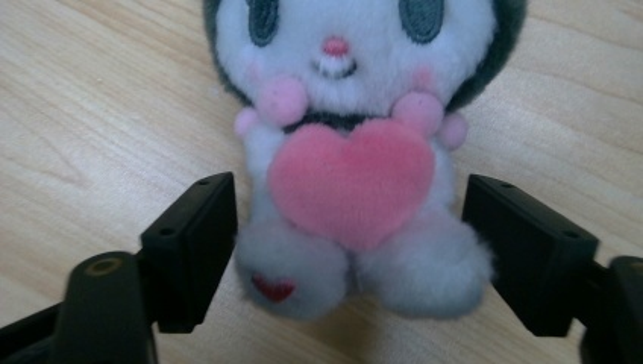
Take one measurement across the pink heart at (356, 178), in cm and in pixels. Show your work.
Real size ≈ 2.8 cm
Edges: (282, 148), (420, 204)
Size in the image = √((420 − 282)² + (204 − 148)²) = 149 px
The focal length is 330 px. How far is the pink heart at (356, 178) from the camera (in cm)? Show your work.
Distance from the camera = focal length × real size / size in the image = 330 × 2.8 / 149 = 6.2 cm
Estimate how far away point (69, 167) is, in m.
0.11
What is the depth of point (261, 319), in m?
0.11
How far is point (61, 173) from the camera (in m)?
0.11
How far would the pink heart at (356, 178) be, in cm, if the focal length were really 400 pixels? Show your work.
Distance from the camera = focal length × real size / size in the image = 400 × 2.8 / 149 = 7.5 cm
